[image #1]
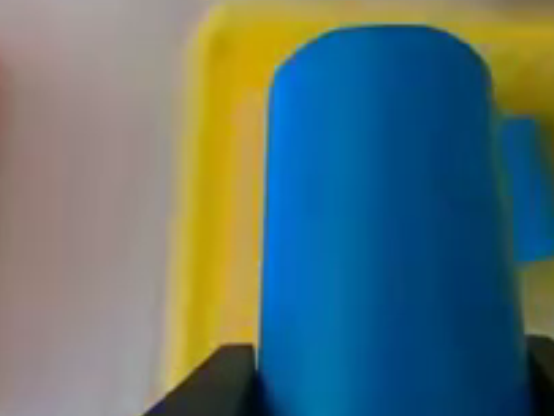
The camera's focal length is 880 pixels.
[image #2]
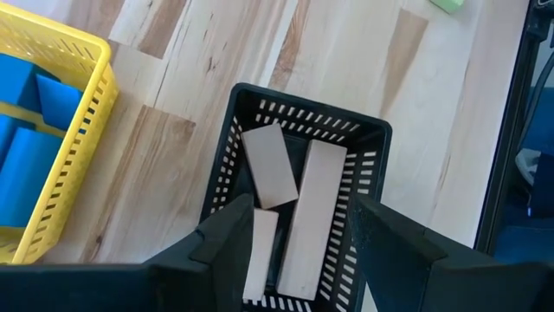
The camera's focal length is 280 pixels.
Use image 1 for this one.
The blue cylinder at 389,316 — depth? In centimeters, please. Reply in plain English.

Maybe 8.8 cm.

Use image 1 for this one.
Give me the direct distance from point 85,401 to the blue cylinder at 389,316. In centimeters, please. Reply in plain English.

19.7 cm

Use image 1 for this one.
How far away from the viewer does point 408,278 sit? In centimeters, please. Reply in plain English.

The depth is 9.0 cm.

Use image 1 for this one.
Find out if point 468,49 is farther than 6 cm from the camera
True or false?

True

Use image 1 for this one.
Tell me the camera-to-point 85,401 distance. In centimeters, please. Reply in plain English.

Estimated at 26.6 cm.

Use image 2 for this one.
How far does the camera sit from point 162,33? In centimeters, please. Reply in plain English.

22.8 cm.

